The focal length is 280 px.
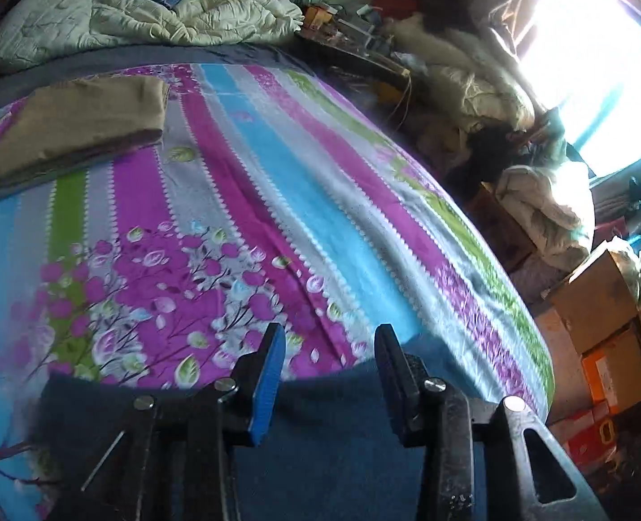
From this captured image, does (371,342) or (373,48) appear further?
(373,48)

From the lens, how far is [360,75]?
1.103m

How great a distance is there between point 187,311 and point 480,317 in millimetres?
352

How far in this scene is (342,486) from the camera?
14.3 centimetres

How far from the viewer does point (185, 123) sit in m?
0.346

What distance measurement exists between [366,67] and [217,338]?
1324mm

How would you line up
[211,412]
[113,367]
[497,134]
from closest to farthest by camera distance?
1. [211,412]
2. [113,367]
3. [497,134]

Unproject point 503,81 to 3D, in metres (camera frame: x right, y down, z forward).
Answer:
(0.870, -0.873, 0.902)

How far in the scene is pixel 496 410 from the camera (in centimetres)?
6.2

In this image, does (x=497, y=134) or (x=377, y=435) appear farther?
(x=497, y=134)

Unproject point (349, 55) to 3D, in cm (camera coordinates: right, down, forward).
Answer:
(12.2, -91.7, 98.5)

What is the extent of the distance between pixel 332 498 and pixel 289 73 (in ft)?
2.877

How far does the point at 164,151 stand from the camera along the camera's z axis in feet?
0.967

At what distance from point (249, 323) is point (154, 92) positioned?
380 mm

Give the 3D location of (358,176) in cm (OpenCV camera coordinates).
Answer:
(5.8, -12.9, 40.9)

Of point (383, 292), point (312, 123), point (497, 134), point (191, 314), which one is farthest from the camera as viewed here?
point (497, 134)

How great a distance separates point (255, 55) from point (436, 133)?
96.7cm

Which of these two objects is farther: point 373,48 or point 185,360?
point 373,48

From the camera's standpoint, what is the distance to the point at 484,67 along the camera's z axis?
36.58 inches

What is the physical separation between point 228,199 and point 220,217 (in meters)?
0.031

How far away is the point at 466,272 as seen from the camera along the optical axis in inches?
14.73

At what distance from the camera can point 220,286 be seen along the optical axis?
0.733ft

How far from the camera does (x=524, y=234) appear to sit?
83.5 cm
